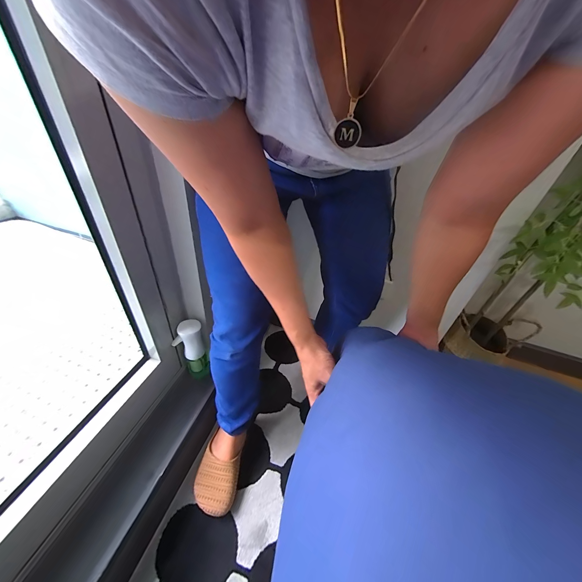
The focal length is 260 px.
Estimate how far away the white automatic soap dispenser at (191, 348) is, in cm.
68.5
